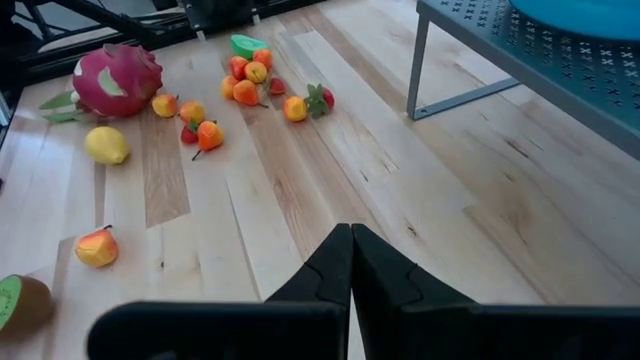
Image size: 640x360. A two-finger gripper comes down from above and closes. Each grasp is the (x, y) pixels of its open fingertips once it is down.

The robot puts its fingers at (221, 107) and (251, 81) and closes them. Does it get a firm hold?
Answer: No

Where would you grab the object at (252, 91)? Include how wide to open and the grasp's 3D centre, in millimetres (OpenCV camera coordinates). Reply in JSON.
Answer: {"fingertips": [[214, 103], [274, 91]], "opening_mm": 84, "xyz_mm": [-105, -116, 448]}

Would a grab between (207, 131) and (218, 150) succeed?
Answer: Yes

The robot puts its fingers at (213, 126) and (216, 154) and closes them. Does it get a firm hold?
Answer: Yes

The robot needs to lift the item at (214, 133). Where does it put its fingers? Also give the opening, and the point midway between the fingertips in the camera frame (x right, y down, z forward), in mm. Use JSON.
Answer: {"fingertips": [[198, 152], [224, 129]], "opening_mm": 45, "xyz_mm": [-133, -50, 396]}

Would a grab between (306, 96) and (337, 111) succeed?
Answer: Yes

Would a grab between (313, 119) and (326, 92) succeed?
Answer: Yes

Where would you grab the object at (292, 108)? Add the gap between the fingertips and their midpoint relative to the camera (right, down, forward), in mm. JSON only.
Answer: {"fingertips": [[275, 118], [343, 100]], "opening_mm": 90, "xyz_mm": [-13, -92, 412]}

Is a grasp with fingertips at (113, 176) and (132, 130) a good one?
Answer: Yes

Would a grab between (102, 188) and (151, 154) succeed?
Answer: No

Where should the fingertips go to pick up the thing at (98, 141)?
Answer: [[87, 167], [136, 138]]

